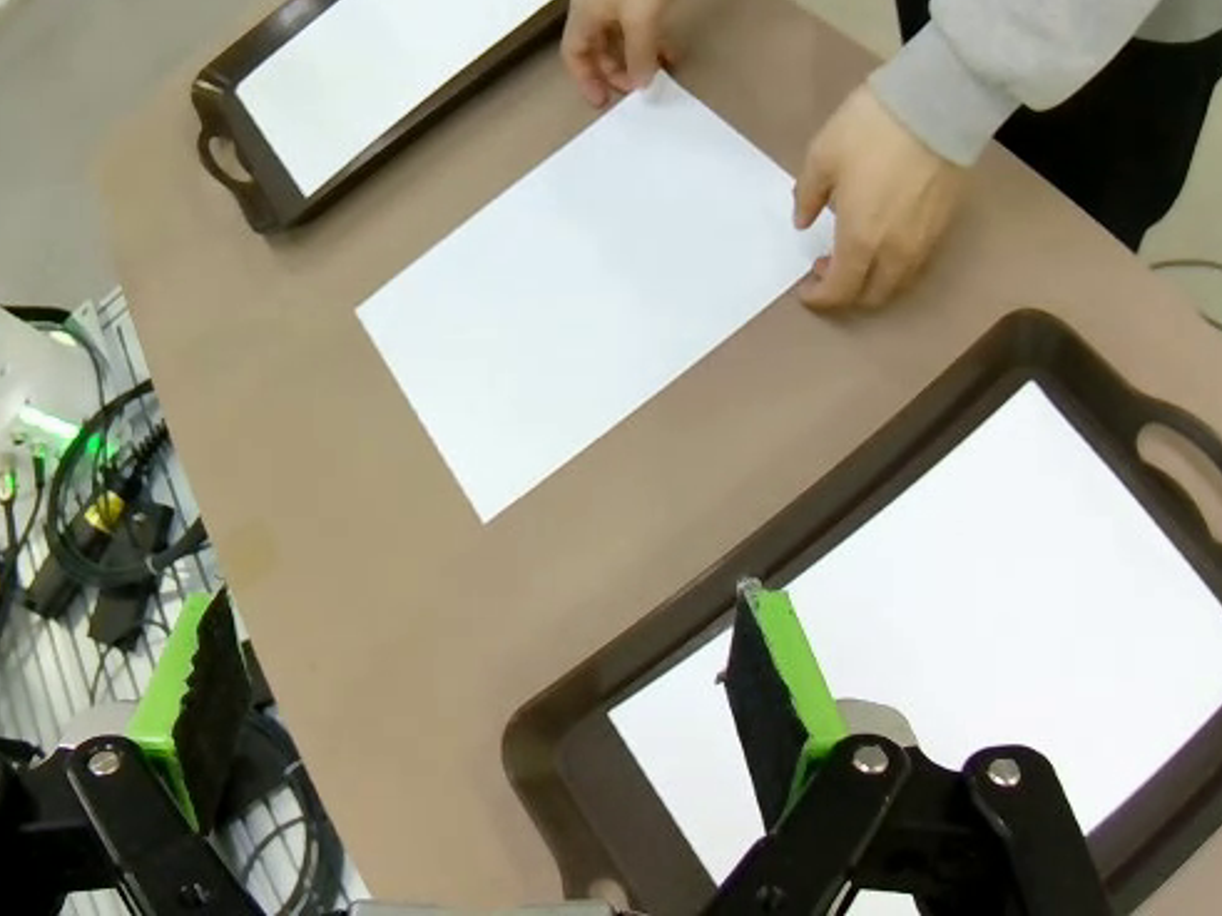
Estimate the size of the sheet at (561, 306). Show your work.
Physical span ≈ 29.5 cm
Edges: (420, 416), (763, 151)
Span in pixels = √((763 − 420)² + (416 − 151)²) = 433 px
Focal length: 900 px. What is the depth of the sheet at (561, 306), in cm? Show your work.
Distance = focal length × physical span ÷ span in pixels = 900 × 29.5 ÷ 433 = 61.3 cm
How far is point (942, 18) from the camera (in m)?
0.394
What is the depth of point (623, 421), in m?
0.539
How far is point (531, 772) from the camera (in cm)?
44.3
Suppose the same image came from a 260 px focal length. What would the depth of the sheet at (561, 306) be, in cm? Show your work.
Distance = focal length × physical span ÷ span in pixels = 260 × 29.5 ÷ 433 = 17.7 cm
